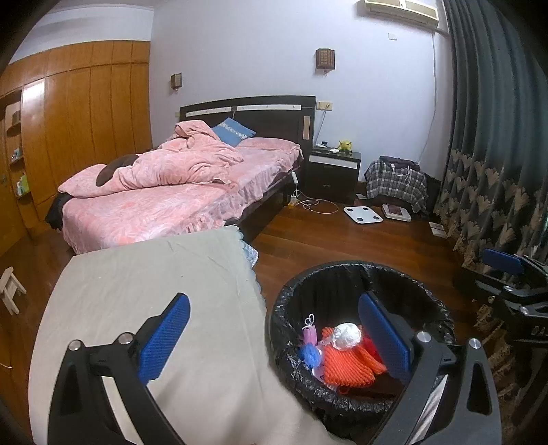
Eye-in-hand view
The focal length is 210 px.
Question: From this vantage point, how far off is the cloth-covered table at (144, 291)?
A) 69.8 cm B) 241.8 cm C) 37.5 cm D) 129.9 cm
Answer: C

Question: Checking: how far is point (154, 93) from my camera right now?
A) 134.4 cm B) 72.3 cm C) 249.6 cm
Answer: C

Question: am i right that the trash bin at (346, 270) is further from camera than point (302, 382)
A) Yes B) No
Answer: A

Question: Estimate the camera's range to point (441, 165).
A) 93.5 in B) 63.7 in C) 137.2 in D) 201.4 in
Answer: B

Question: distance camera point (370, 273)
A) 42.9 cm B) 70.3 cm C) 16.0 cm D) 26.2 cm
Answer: A

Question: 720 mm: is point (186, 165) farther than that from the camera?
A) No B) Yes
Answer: B

